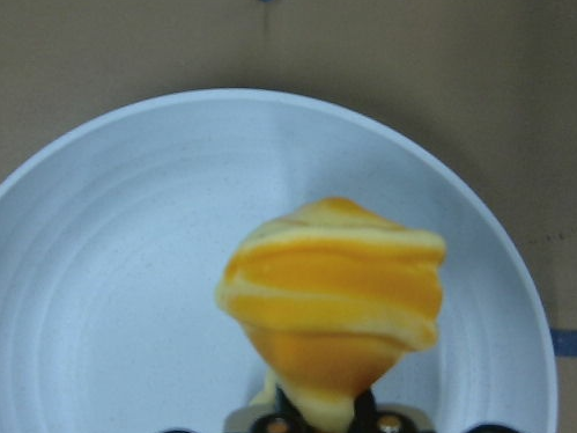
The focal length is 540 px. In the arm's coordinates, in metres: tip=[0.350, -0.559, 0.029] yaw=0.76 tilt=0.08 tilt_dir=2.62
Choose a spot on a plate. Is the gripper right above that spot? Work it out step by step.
Plate: pixel (79, 338)
Going straight down, the gripper lands at: (317, 381)
Gap right in the image ≈ -0.084 m
Gap up in the image ≈ 0.004 m
Image right, in the arm's axes = (cos(yaw), sin(yaw)) = (cos(0.76), sin(0.76)) = (0.725, 0.689)
Image up, in the arm's axes = (-sin(yaw), cos(yaw)) = (-0.689, 0.725)
Move = gap right · image right + gap up · image up = -0.084 · (0.725, 0.689) + 0.004 · (-0.689, 0.725) = (-0.064, -0.055) m
Target = tip + move = (0.350, -0.559) + (-0.064, -0.055) = (0.286, -0.614) m
Distance to move = √((-0.064)² + (-0.055)²) = 0.084 m
Lined up (within 0.02 m)? 0.084 ≥ 0.02, so no
